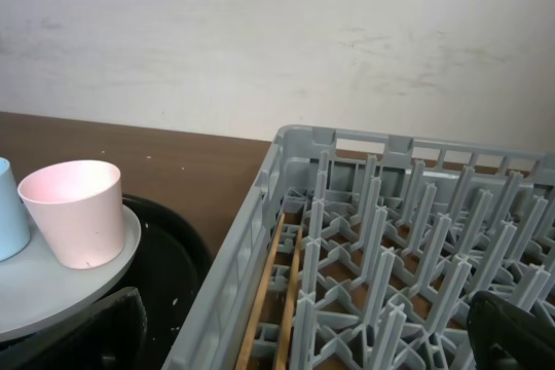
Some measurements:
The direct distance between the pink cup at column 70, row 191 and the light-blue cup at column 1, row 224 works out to 2.5 in.
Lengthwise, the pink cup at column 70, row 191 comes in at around 3.9 in.
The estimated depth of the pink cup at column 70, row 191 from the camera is 12.6 in.
